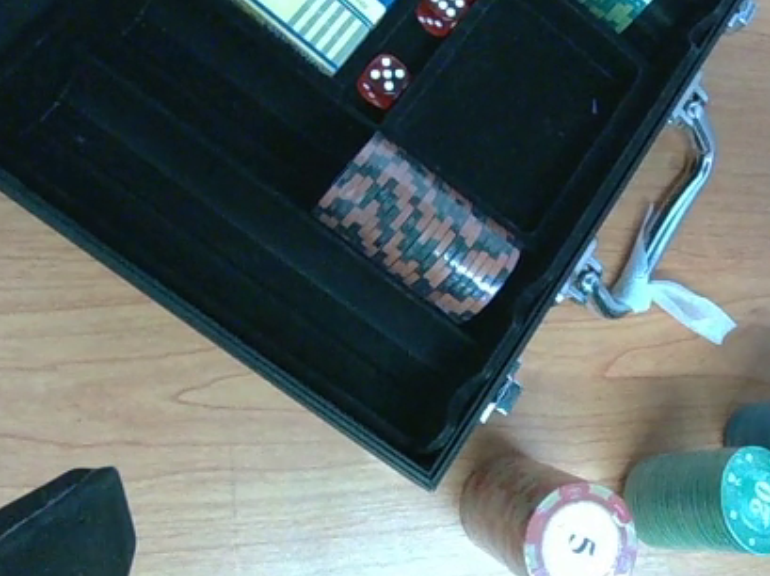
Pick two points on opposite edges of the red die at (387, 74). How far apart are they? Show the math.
True span: about 2.1 cm
Endpoints: (366, 101), (400, 60)
Span in the image = sqrt((400 - 366)^2 + (101 - 60)^2) = 53 px
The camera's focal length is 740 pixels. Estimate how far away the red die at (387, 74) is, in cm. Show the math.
Distance = focal length * true span / span in the image = 740 * 2.1 / 53 = 29.3 cm
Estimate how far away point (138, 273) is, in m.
0.24
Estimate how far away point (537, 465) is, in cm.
27.4
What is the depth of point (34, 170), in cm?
24.7
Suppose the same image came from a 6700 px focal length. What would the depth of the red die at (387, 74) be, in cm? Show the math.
Distance = focal length * true span / span in the image = 6700 * 2.1 / 53 = 265.5 cm
